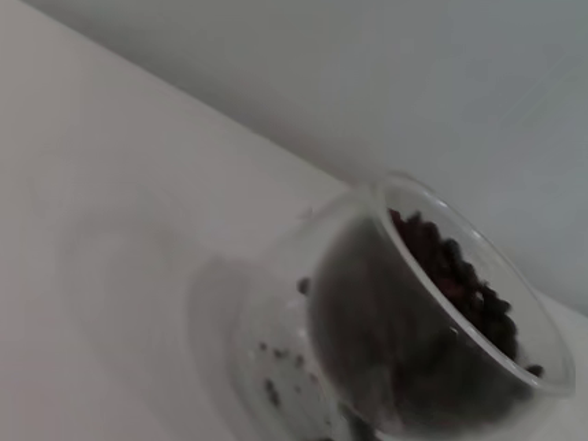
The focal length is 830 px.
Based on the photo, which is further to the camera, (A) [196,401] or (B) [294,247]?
(B) [294,247]

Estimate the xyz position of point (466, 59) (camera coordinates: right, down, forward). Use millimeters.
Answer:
(95, -89, 458)

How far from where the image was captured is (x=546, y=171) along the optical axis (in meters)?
0.542

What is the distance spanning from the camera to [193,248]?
304mm

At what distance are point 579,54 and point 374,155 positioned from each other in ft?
0.427

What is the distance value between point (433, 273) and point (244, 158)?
147mm

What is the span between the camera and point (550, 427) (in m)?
0.437

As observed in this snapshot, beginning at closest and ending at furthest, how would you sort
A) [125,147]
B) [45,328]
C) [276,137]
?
[45,328]
[125,147]
[276,137]

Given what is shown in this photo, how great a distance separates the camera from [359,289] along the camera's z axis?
239 mm

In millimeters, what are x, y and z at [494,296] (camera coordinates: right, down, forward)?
(68, 26, 285)

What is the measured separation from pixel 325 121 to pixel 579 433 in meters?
0.221

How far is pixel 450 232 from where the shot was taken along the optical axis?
29.0 centimetres

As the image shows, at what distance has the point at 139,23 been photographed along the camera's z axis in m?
0.386

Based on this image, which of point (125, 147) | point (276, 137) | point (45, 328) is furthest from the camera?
point (276, 137)

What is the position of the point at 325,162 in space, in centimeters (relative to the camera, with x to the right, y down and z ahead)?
(1.8, -3.4, 48.1)

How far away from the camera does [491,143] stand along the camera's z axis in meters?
0.509

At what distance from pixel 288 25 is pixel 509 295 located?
18.9 centimetres

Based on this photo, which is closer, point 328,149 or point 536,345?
point 536,345

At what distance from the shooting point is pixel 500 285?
0.289 metres

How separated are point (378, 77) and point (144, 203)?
0.191 metres

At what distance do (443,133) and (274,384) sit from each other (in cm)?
25.9

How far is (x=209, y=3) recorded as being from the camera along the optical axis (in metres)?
0.389

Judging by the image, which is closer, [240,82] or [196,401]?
[196,401]
